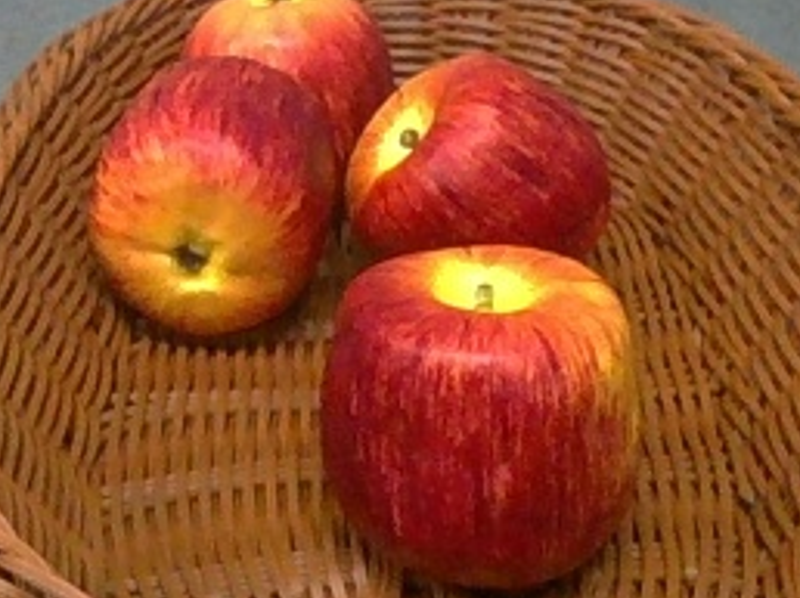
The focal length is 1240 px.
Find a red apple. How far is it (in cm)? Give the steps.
Location: (479, 153)
Edges: (355, 152), (606, 156)
Apparent span = √((606 − 355)² + (156 − 152)²) = 251 px
Actual span ≈ 6.7 cm
Distance = focal length × actual span ÷ apparent span = 1240 × 6.7 ÷ 251 = 33.1 cm
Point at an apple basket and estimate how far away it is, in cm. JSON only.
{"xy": [141, 543], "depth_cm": 27.1}
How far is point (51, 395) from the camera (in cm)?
29.2
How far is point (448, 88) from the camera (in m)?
0.33
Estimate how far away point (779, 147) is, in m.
0.35
